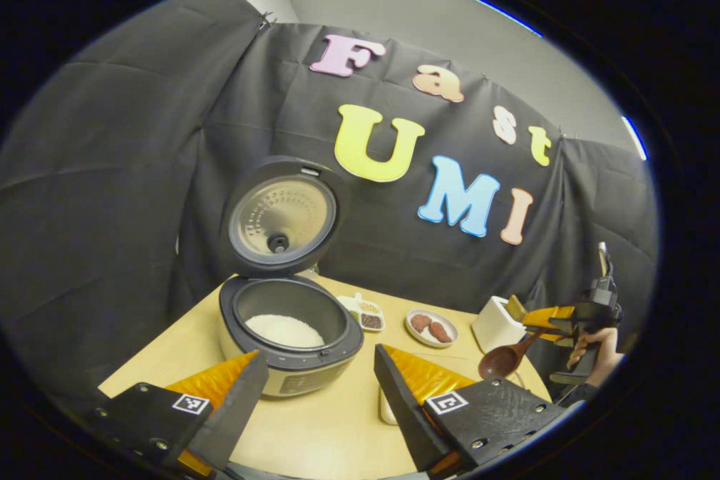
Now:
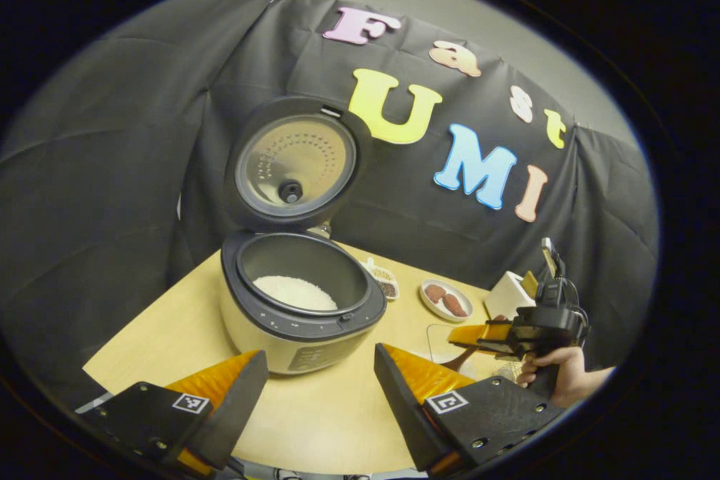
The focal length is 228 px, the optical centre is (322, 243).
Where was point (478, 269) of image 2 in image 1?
[465, 295]
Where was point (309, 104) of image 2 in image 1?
[292, 166]
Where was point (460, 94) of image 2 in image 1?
[443, 122]
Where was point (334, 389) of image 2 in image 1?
[321, 411]
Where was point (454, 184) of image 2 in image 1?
[438, 216]
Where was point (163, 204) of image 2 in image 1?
[163, 241]
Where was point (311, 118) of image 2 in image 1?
[293, 178]
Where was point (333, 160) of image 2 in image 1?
[315, 213]
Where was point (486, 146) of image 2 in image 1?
[469, 175]
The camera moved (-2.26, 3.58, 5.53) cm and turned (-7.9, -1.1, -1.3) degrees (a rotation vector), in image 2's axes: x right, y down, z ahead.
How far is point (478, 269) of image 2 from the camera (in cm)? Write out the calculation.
Match in image 1: (465, 295)
Lens distortion: too large to triangulate
Depth by eye ≈ 92.7 cm
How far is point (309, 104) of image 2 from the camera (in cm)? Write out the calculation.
Match in image 1: (292, 166)
Lens distortion: too large to triangulate
Depth by eye ≈ 25.9 cm
